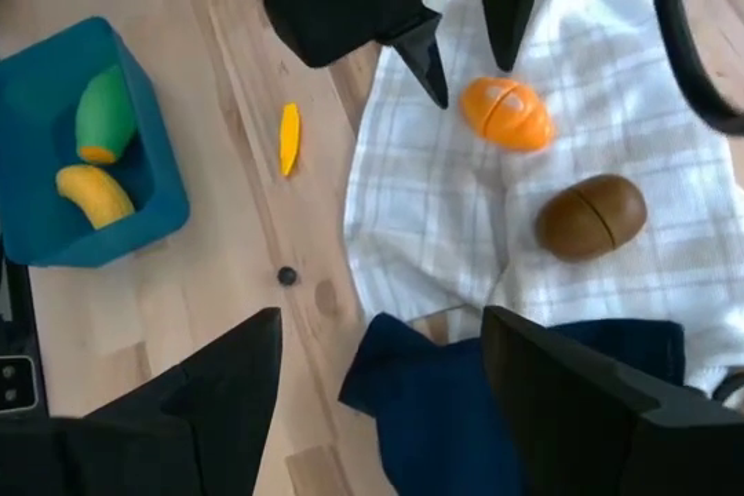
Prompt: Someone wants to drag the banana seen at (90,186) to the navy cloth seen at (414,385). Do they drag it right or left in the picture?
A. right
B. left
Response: A.

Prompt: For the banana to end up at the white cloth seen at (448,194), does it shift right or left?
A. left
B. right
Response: B.

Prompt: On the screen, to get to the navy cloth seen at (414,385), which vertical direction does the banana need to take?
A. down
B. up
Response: A.

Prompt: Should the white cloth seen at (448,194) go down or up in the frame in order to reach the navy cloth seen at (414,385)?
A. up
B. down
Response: B.

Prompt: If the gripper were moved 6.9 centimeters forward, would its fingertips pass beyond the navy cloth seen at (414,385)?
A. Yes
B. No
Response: B.

